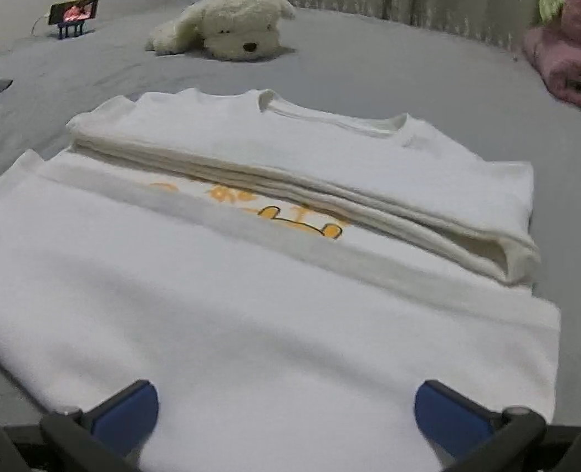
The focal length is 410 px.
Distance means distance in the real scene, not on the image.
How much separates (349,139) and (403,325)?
189 millimetres

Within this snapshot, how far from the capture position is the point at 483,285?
200mm

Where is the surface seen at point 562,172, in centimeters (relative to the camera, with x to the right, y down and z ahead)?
(28.2, -7.6, 36.0)

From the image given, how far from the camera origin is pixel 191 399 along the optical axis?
0.459ft

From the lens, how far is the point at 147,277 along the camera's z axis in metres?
0.191

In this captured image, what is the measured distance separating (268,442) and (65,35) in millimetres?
1406

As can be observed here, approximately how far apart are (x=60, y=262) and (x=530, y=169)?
0.326 metres

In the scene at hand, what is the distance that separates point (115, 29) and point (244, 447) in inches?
45.93

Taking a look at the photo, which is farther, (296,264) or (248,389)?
(296,264)

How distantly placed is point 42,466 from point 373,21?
1.436 metres

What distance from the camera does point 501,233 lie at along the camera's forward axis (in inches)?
8.16

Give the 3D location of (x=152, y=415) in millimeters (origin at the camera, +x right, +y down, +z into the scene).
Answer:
(-47, 60, 125)

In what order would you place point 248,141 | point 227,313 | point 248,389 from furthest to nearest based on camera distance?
point 248,141 > point 227,313 > point 248,389

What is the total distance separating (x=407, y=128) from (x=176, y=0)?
176.2 cm

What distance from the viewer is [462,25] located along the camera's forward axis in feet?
6.748

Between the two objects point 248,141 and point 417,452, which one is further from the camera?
point 248,141

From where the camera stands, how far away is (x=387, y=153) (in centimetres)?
30.0

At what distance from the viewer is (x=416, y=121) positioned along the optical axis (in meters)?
0.346

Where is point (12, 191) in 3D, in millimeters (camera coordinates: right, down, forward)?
(-204, -39, 254)

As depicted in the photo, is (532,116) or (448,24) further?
(448,24)

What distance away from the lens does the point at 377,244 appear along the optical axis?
0.738 feet

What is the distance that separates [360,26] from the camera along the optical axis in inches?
41.64

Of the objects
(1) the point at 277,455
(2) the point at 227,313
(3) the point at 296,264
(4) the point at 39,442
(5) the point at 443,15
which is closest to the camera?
(4) the point at 39,442
